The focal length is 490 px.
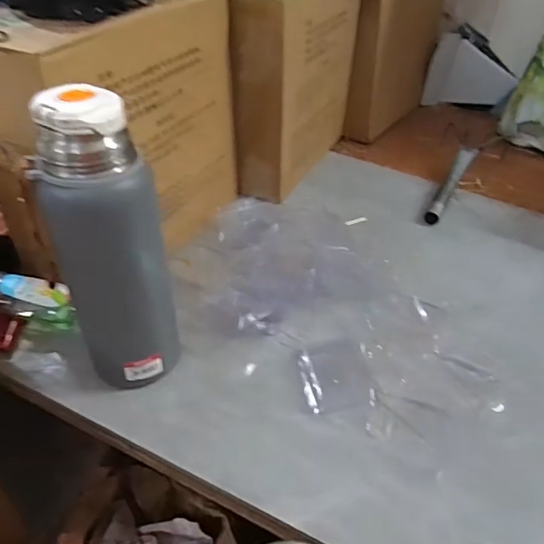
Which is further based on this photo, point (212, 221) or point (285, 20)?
point (212, 221)

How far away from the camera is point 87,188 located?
36.6 cm

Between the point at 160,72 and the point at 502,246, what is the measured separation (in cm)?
49.2

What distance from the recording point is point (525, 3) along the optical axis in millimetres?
997

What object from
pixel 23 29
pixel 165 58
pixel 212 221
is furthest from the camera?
pixel 212 221

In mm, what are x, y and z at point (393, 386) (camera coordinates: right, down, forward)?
(122, 115, 478)

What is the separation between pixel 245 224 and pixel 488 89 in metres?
0.75

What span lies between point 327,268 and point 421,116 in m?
0.65

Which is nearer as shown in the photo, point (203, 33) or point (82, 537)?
point (203, 33)

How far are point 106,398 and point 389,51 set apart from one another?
746 millimetres

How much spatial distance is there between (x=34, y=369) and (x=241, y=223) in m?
0.31

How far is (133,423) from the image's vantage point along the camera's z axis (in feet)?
1.51

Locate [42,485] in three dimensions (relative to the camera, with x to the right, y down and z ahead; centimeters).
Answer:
(-32.1, 30.5, 72.9)

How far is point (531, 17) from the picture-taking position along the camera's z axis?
1.00m

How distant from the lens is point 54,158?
13.94 inches

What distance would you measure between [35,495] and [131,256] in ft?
1.65

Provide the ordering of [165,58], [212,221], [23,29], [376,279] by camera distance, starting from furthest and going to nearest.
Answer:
[212,221] > [376,279] > [165,58] > [23,29]

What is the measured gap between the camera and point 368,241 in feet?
2.31

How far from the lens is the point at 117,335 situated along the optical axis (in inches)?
17.89

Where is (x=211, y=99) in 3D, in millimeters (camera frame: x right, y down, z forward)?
(-70, -207, 615)

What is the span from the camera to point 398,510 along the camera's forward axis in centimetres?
39.2

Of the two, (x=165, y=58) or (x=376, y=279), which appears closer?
(x=165, y=58)

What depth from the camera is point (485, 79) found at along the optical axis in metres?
1.08
